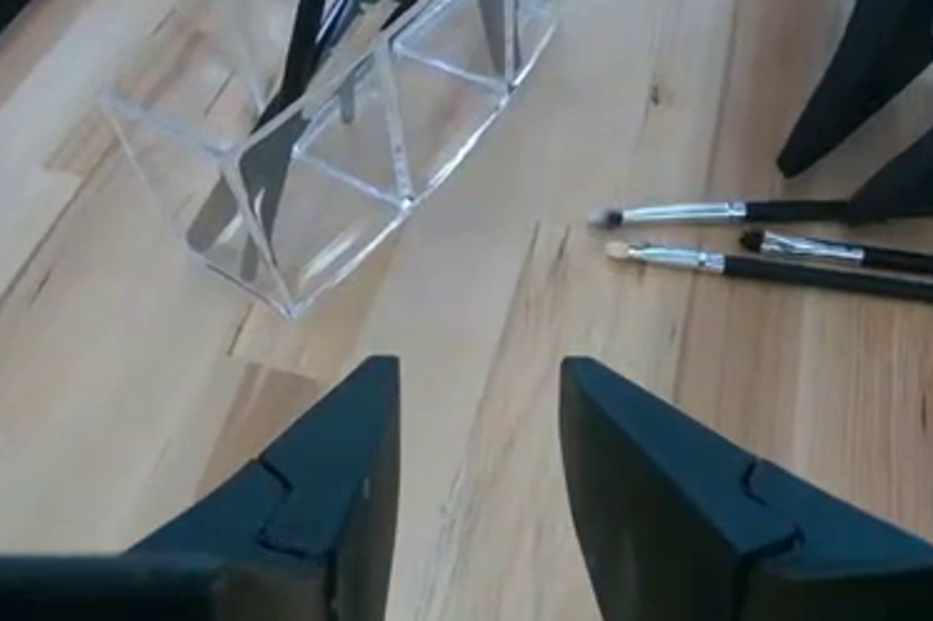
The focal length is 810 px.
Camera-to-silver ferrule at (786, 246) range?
260 mm.
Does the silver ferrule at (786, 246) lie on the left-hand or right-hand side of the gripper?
Right.
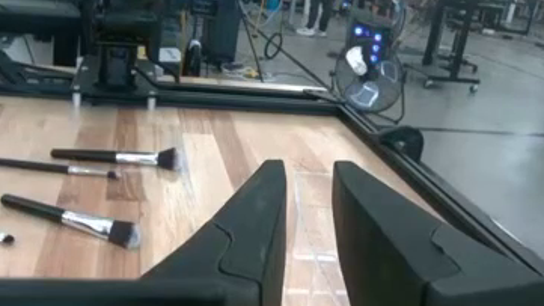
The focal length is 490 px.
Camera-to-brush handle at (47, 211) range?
428 mm.
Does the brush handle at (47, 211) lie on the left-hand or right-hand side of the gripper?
Left.
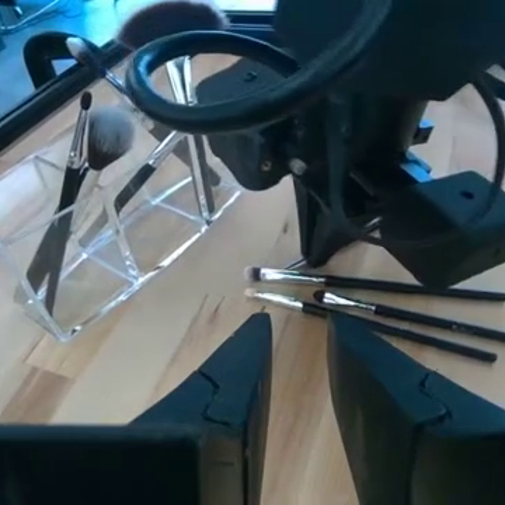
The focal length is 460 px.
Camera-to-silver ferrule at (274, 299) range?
277 mm.
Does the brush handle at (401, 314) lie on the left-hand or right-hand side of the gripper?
Right.
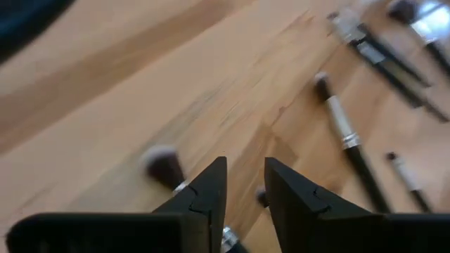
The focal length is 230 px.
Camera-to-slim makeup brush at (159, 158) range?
146 mm.
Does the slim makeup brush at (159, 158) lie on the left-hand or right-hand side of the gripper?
Left.
